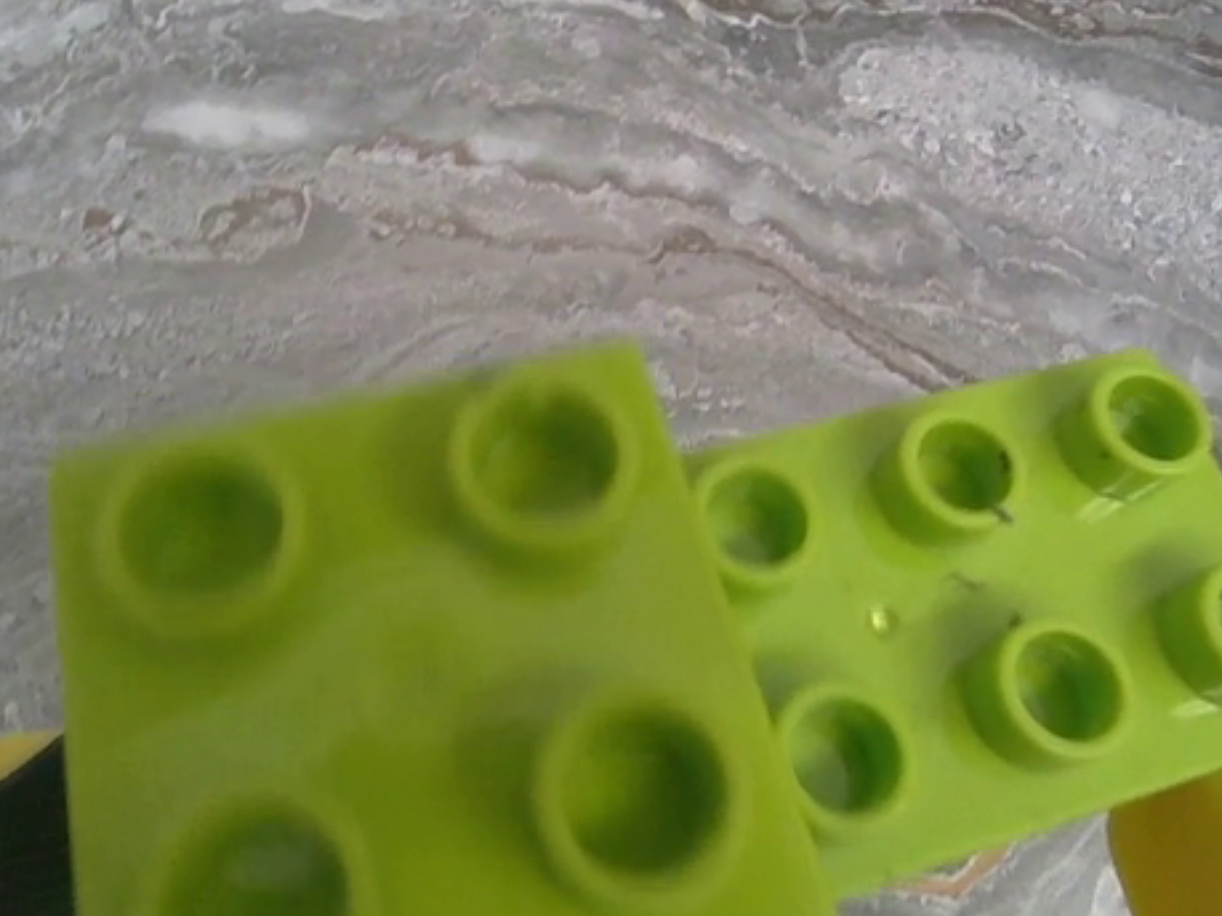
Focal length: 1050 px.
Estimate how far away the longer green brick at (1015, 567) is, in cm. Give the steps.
Real span ≈ 3.0 cm
Endpoints: (955, 391), (1098, 809)
Span in pixels = √((1098 - 955)² + (809 - 391)²) = 442 px
Distance from the camera = focal length × real span / span in pixels = 1050 × 3.0 / 442 = 7.1 cm
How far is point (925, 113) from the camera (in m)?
0.24
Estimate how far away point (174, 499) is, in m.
0.05
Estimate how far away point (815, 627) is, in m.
0.07
